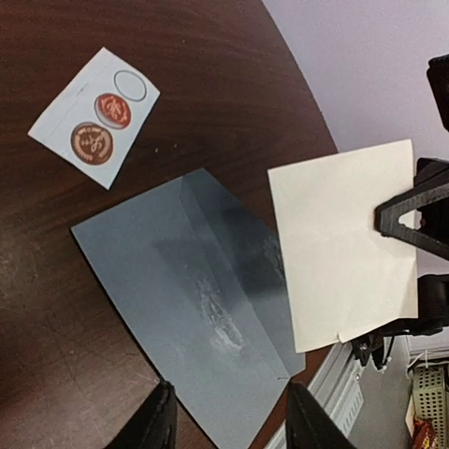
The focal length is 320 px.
Question: A person stands in front of the camera, facing it. Which of their hands, left or right, is farther from the paper near x=352, y=276?
(A) left
(B) right
Answer: (B) right

Question: Would the paper near x=352, y=276 mostly fit inside a crop of the image's right half?
(A) no
(B) yes
Answer: (B) yes

